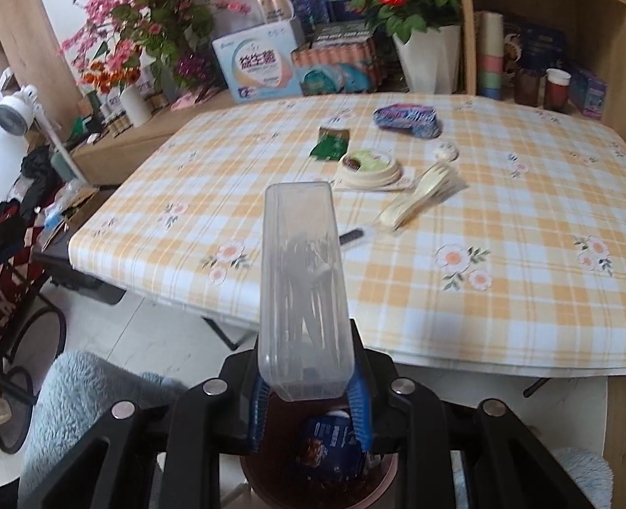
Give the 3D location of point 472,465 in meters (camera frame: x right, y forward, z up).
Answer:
(0.041, 0.055, -0.053)

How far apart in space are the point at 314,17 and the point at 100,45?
80.0 centimetres

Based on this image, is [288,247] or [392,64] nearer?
[288,247]

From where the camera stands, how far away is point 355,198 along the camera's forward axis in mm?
400

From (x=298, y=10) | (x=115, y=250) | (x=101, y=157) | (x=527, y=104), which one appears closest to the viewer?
(x=115, y=250)

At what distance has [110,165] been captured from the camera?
1233 millimetres

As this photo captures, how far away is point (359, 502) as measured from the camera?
335 mm

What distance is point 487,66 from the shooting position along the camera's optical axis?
20.33 inches

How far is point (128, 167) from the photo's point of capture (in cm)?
119.3

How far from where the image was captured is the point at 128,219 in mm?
511

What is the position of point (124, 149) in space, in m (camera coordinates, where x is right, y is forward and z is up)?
(-0.827, 1.100, 0.463)

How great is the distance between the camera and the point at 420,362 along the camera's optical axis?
0.865 ft

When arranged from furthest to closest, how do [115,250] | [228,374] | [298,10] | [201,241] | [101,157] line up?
[101,157], [298,10], [115,250], [201,241], [228,374]

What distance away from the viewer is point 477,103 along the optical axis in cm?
54.1

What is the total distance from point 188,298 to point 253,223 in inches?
5.26

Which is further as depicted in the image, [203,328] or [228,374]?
[203,328]

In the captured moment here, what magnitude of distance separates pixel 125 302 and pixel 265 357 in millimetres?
1243

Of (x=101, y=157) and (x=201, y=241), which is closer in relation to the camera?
(x=201, y=241)

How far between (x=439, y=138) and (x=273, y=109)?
42.1cm

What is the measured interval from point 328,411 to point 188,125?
2.781ft

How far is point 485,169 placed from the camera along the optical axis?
0.388 meters

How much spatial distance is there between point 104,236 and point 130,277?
0.159 metres

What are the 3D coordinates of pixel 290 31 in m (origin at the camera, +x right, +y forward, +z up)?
(-0.058, 0.658, 0.597)
